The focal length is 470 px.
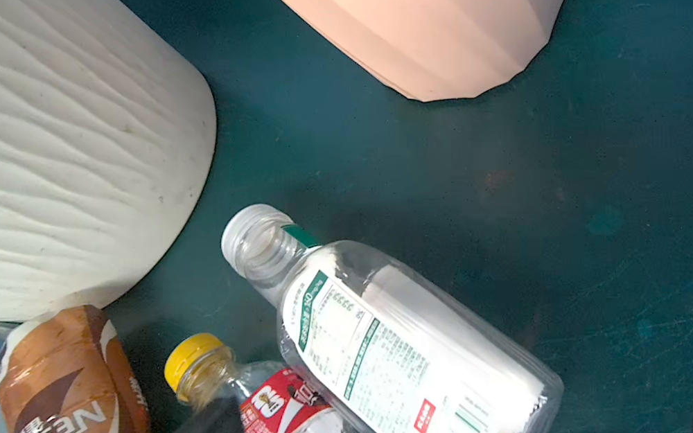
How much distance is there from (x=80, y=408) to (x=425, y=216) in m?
0.209

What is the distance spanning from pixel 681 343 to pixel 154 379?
1.039 ft

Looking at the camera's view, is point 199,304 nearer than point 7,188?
No

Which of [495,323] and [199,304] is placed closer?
[495,323]

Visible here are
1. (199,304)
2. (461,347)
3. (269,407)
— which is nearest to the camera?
(461,347)

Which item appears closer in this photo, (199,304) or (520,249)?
(520,249)

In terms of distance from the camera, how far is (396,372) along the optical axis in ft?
0.675

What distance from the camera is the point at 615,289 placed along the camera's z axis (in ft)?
0.726

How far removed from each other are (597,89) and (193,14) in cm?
37.8

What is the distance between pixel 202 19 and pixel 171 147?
0.539 feet

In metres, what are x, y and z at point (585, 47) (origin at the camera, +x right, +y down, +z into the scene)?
(0.152, -0.100, 0.262)

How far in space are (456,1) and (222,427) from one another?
0.174 metres

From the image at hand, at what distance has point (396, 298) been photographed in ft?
0.727

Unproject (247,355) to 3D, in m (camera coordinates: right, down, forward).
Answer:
(-0.056, 0.078, 0.324)

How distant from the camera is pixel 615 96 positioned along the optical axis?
0.803ft

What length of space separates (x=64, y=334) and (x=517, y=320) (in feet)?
0.860

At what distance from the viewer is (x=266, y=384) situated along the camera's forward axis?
0.839ft

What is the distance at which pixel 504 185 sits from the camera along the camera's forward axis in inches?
10.49

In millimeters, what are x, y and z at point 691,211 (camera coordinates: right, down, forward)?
(178, -1, 210)

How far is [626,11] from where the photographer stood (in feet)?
0.835

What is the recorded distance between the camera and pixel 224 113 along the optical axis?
403 mm

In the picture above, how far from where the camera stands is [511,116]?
276 mm

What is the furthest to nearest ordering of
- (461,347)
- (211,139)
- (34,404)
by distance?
(211,139)
(34,404)
(461,347)
